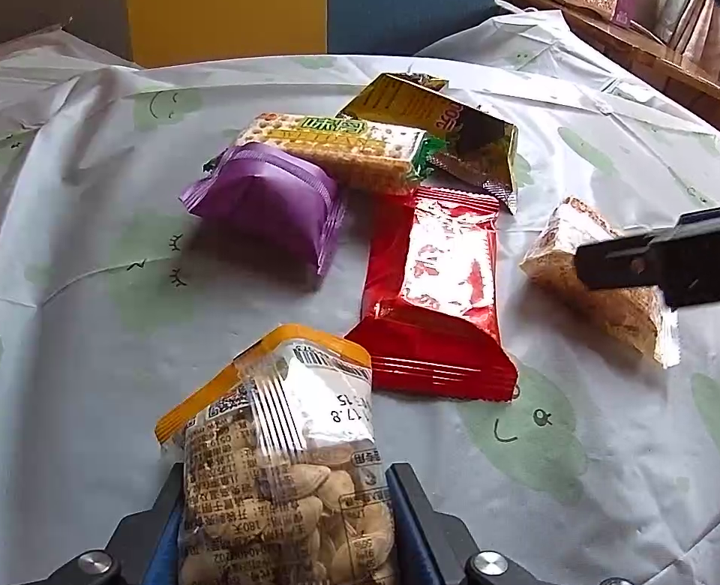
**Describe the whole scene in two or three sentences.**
Several small packets of different colours lie on a pale cloth printed with green shapes, some with simple faces. A clear packet with an orange top sits between the gripper's jaws at the bottom, and a black device part reaches in from the right. Yellow and blue panels are visible behind the table.

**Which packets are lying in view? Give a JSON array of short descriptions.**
["purple packet", "clear packet of crackers or biscuits with a green end", "yellow and black packet", "red packet", "clear packet with brownish contents", "clear packet with an orange top and pale seeds or nuts"]

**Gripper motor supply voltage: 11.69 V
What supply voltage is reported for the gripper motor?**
The gripper motor supply voltage is 11.69 V.

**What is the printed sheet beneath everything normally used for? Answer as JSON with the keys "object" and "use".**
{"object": "tablecloth", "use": "covering and protecting a table"}

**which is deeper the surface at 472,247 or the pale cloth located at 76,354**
The surface at 472,247.

